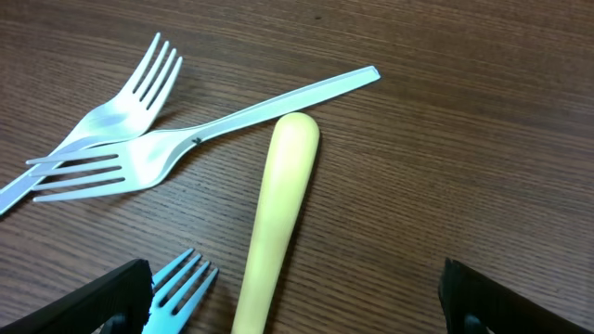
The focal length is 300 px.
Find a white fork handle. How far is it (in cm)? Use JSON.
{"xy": [335, 86], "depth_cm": 16.2}
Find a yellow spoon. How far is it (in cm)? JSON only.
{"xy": [295, 135], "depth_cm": 14.7}
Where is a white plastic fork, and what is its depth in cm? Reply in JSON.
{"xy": [118, 121], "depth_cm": 14.9}
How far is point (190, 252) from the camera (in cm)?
13.5
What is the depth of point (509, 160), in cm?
15.2
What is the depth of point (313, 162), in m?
0.148
